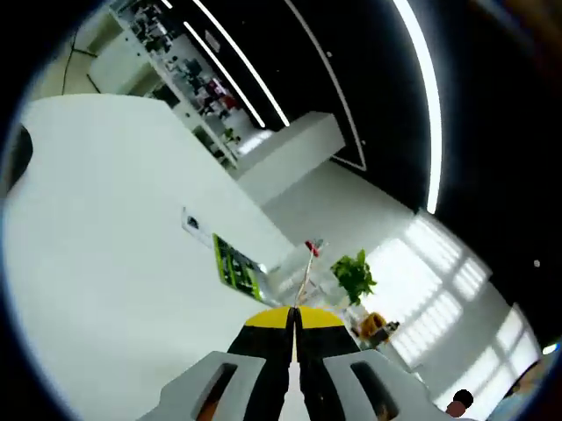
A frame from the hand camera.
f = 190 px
the green leaflet @ <235, 265> depth ... 30.9 cm.
est. distance the potted plant @ <353, 276> to the surface at <310, 217> ... 246.6 cm.
closest between the surface at <310, 217> and the potted plant @ <353, 276> ... The potted plant @ <353, 276>.
